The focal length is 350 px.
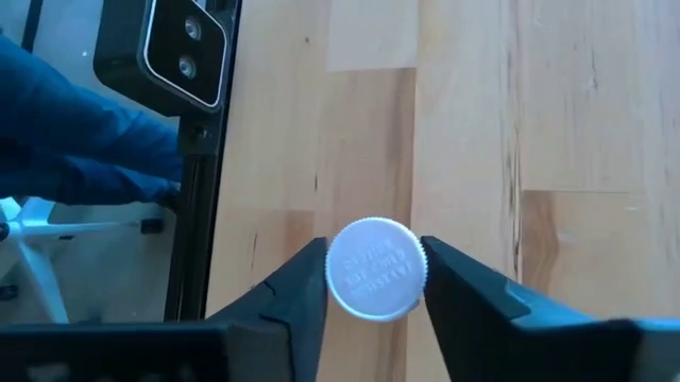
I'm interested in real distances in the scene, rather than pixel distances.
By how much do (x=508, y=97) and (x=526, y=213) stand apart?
0.051 meters

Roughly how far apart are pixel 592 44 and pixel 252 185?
0.534 ft

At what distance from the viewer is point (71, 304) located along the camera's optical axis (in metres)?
1.086

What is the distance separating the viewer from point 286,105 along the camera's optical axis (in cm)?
17.1

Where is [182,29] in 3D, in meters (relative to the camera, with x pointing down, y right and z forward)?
(-0.068, -0.069, 0.142)

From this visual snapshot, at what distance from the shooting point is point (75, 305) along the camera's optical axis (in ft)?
3.549

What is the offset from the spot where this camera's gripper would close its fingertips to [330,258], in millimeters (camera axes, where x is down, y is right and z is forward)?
(-1, -15, -19)

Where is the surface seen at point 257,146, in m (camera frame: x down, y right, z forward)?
(-0.022, -0.044, 0.171)

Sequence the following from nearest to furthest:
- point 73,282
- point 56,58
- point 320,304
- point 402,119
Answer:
point 320,304 → point 402,119 → point 73,282 → point 56,58

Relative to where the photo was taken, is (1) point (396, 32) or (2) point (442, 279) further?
(1) point (396, 32)

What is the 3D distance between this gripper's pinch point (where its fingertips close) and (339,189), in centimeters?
5.5

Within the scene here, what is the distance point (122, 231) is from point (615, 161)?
1.275 m

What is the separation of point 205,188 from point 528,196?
0.148 meters

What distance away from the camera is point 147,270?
1056mm

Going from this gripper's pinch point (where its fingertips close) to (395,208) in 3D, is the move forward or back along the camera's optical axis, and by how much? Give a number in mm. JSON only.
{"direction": "forward", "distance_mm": 42}

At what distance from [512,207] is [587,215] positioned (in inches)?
1.08

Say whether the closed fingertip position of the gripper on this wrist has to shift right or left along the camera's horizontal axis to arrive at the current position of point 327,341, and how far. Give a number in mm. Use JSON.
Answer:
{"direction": "left", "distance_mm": 19}

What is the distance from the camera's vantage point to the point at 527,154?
14.3 cm

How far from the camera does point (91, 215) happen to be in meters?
1.123

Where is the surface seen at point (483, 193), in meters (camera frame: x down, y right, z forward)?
(0.001, 0.058, 0.144)

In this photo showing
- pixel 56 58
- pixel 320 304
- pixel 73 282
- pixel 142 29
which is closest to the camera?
pixel 320 304

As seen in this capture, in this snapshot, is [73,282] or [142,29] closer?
[142,29]

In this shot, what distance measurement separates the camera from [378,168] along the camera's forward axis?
15.6cm

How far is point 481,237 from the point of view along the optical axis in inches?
5.59

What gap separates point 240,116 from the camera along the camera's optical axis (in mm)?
175

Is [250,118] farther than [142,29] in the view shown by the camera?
Yes

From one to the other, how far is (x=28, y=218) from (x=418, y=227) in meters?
1.406
